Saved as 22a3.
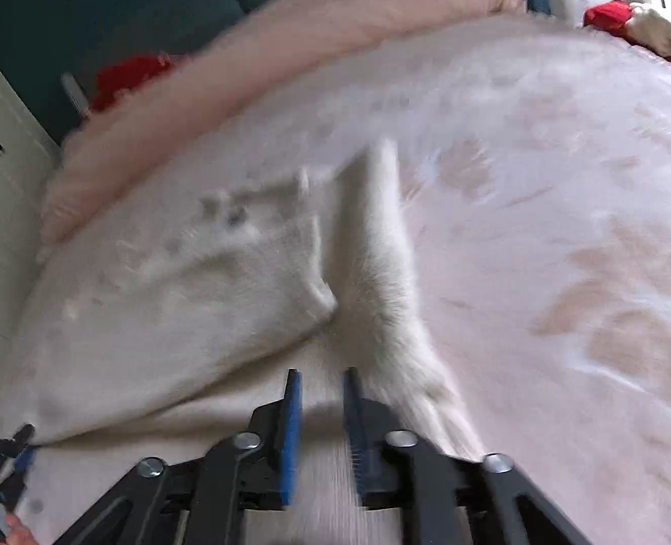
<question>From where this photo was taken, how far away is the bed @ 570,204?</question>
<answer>6.6 inches</answer>
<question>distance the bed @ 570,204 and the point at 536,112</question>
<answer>6.4 inches</answer>
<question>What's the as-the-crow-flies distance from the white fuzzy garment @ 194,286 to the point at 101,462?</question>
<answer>6.6 inches</answer>
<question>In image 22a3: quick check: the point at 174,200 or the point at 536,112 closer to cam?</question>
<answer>the point at 536,112</answer>
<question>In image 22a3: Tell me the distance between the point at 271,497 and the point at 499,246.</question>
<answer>6.7 inches</answer>
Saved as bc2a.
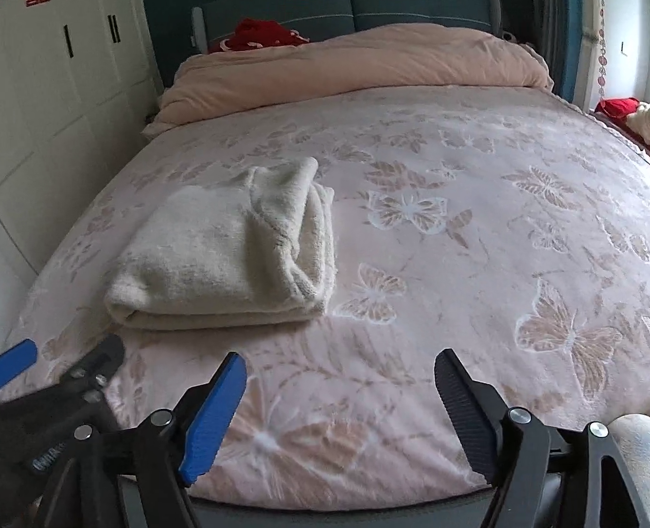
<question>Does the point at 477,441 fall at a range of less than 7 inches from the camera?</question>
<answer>yes</answer>
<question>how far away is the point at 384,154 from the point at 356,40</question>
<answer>39.5 inches</answer>
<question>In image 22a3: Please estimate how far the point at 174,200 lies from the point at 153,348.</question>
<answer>10.8 inches</answer>
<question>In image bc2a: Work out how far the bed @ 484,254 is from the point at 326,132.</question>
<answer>18.2 inches</answer>
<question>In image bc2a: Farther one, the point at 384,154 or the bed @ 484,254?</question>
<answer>the point at 384,154</answer>
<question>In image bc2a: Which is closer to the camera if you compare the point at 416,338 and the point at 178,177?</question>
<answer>the point at 416,338</answer>
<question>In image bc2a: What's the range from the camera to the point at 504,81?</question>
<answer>40.1 inches</answer>
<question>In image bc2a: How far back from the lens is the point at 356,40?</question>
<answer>42.3 inches</answer>
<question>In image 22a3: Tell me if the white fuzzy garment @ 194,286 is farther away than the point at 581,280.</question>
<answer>yes</answer>
